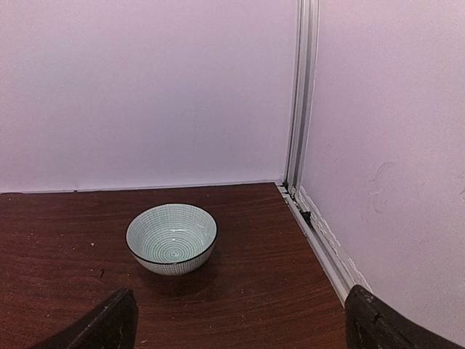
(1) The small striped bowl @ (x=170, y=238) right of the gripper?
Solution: no
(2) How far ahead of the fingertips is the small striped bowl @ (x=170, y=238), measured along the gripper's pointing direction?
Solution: 7.3 inches
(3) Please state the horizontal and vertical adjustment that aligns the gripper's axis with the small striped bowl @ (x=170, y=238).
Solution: 3.5 inches left, 4.5 inches down
